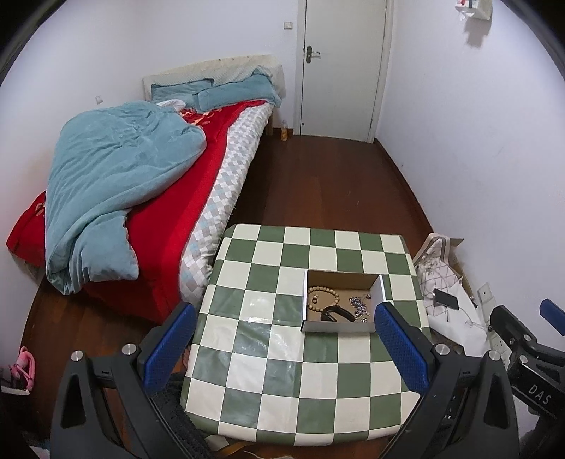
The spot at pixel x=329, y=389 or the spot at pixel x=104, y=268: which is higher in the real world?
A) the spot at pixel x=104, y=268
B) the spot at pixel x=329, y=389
A
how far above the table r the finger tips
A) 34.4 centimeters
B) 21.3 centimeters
A
